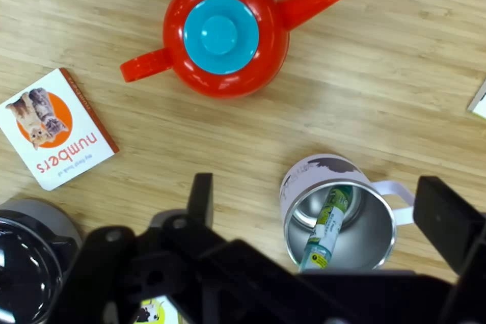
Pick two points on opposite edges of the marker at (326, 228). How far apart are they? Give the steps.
True size ≈ 2.2 cm
Endpoints: (315, 225), (339, 233)
Size in pixels = √((339 − 315)² + (233 − 225)²) = 25 px
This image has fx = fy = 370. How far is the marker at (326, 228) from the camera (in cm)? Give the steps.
Distance = focal length × true size / size in pixels = 370 × 2.2 / 25 = 32.6 cm
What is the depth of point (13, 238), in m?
0.351
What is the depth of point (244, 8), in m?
0.274
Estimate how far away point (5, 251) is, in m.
0.351
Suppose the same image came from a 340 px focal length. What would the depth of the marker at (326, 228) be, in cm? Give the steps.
Distance = focal length × true size / size in pixels = 340 × 2.2 / 25 = 29.9 cm
